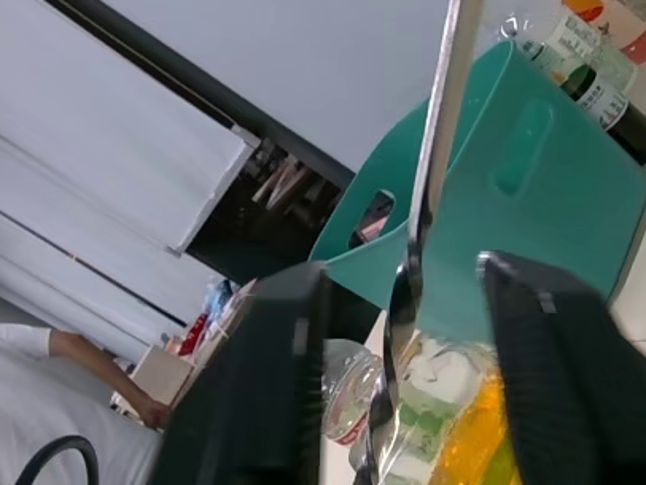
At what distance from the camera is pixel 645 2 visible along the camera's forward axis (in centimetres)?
52.8

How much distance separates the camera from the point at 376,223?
0.613 metres

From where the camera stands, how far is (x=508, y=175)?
381 mm

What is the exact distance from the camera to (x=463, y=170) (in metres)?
0.371

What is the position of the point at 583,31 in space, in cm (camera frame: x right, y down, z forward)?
(20.9, -17.0, 48.9)

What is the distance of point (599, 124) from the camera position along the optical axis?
0.426 metres

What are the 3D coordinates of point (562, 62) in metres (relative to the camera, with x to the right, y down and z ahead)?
(0.177, -0.133, 0.454)

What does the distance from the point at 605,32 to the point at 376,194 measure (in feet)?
0.832

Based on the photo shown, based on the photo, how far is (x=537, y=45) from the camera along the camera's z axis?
0.452 m

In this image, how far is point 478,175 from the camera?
1.223ft

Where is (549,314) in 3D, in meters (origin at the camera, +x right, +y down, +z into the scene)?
(0.027, 0.008, 0.072)

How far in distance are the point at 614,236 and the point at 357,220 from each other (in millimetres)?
255

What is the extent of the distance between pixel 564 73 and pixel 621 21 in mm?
128

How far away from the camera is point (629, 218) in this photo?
0.416m

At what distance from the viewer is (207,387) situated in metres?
0.069
